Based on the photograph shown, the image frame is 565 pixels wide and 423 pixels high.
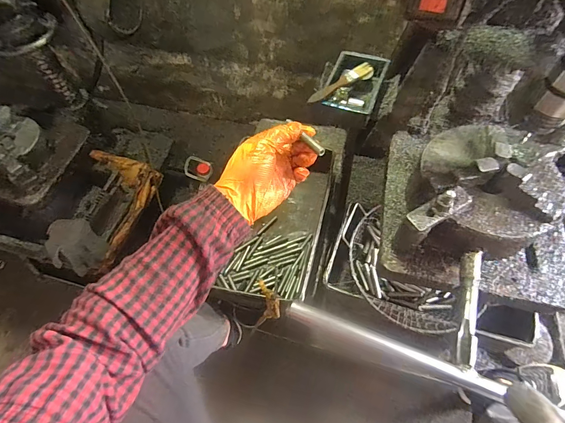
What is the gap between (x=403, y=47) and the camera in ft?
3.716

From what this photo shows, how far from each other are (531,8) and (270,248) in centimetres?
70.5

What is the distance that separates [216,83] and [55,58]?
34.55 inches

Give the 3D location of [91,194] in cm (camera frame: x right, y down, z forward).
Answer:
(-65.3, -6.0, 113.6)

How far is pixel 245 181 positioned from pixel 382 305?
0.522 meters

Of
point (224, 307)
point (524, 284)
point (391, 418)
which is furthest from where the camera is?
point (391, 418)

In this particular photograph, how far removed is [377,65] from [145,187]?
34.72 inches

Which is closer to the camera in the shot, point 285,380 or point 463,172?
point 463,172

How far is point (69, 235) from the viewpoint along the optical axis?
933 mm

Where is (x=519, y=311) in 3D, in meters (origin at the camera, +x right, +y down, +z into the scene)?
(0.545, 0.230, 0.770)

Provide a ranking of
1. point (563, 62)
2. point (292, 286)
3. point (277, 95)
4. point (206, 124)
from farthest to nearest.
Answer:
point (206, 124)
point (277, 95)
point (292, 286)
point (563, 62)

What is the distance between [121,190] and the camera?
114.9 centimetres

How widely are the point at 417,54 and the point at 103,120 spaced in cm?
115.2

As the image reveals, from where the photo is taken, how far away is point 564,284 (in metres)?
0.476

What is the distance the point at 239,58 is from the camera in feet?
5.079

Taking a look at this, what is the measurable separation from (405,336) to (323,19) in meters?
1.150

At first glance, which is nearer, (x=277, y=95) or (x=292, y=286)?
(x=292, y=286)

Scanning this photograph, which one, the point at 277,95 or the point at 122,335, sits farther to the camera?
the point at 277,95

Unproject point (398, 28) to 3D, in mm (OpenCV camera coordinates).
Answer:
(433, -686, 1221)

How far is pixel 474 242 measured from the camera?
0.456 m

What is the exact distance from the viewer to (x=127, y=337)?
13.60 inches

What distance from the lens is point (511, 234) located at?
430 mm

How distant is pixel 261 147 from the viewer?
0.385 meters
